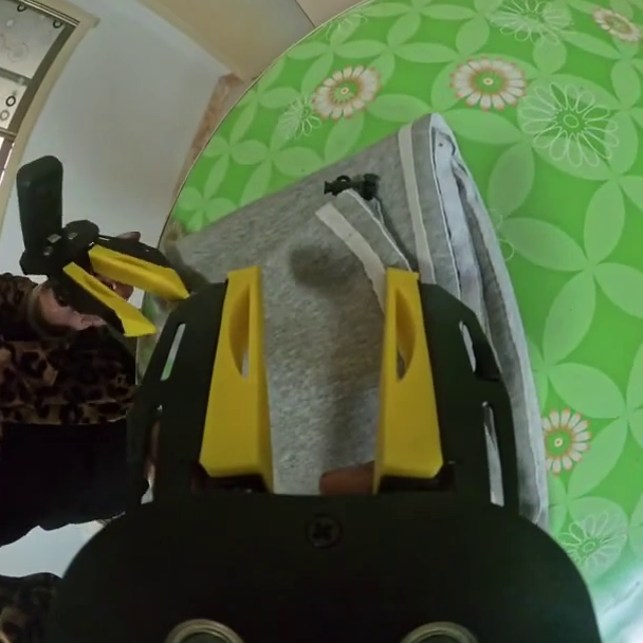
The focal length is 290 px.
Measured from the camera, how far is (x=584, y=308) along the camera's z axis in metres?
0.135

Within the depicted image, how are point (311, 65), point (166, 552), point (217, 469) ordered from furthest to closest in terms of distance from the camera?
point (311, 65), point (217, 469), point (166, 552)

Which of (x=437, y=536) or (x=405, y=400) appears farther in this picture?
(x=405, y=400)

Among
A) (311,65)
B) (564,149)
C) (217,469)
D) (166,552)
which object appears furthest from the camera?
(311,65)

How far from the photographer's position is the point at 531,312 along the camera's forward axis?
152 millimetres

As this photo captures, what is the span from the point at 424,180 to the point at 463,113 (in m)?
0.092

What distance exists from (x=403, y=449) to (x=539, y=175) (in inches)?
7.61

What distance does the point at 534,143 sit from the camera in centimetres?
14.5

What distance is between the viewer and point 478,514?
4.6 centimetres

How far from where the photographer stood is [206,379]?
3.05 inches

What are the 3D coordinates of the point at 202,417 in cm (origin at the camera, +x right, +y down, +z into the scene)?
(-3.0, 2.5, 7.0)

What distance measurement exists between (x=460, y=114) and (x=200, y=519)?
258 mm

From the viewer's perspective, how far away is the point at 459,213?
0.145m

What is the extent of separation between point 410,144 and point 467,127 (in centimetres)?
6.8

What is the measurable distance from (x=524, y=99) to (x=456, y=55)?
0.073 metres

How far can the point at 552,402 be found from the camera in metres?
0.144

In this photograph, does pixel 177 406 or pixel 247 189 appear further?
pixel 247 189

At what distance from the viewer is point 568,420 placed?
0.138 m

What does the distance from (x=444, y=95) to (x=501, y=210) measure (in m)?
0.106

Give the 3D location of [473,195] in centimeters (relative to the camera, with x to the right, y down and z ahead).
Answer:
(9.0, -7.4, 15.1)

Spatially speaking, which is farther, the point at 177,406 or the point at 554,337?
the point at 554,337

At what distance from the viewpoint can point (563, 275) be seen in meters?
0.142

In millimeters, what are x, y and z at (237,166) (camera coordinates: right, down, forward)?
(-88, -159, 272)
